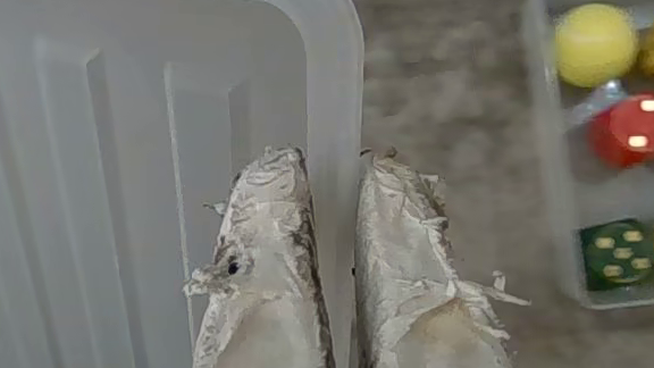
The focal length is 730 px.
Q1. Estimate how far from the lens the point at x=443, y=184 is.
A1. 63.8 centimeters

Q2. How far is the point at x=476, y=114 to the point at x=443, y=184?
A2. 6.9 centimeters

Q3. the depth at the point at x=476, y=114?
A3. 65.3 centimeters

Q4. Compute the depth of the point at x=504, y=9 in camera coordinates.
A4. 66.7 centimeters

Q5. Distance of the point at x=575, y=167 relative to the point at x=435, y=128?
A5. 12.0 centimeters

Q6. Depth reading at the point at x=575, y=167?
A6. 63.9 centimeters

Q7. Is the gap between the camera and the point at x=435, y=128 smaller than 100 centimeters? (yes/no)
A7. yes

